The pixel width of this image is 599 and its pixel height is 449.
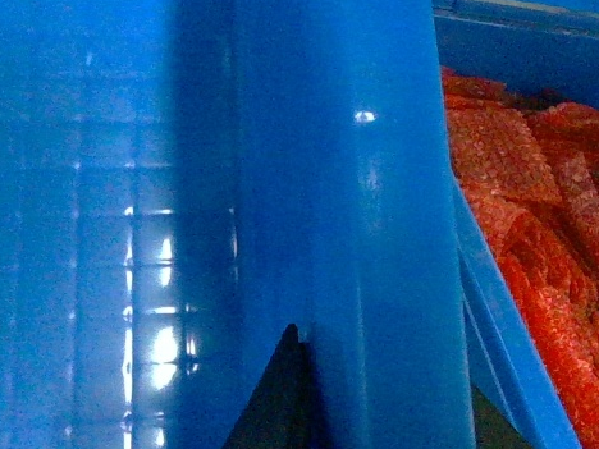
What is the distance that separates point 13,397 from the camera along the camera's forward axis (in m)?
0.19

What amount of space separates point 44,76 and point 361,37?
0.20 meters

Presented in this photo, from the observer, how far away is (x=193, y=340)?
0.670ft

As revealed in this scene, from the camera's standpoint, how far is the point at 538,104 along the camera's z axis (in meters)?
0.56

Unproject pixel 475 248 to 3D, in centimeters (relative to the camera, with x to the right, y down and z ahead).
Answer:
(7.8, 1.1, 22.3)

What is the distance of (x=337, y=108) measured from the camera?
73 mm

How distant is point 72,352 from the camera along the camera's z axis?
0.654 feet

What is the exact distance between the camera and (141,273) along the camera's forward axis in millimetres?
210

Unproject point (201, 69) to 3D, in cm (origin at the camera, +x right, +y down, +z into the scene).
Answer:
(-4.4, -7.0, 23.2)

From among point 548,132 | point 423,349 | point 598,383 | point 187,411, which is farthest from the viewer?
point 548,132

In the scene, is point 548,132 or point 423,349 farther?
point 548,132

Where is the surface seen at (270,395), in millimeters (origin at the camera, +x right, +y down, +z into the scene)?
(-4, 26, 77)

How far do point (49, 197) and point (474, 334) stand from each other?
183 mm

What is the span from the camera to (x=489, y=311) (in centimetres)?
20.8

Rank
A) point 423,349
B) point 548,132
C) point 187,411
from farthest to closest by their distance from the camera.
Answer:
point 548,132 > point 187,411 > point 423,349

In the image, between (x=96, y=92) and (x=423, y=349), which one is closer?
(x=423, y=349)

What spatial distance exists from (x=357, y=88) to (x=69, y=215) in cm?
17.7

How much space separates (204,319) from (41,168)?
0.306 feet

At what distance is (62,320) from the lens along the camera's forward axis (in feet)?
0.66

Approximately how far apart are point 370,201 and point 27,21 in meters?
0.22

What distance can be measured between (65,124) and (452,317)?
204mm

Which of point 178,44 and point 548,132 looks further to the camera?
point 548,132

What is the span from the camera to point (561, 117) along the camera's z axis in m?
0.47
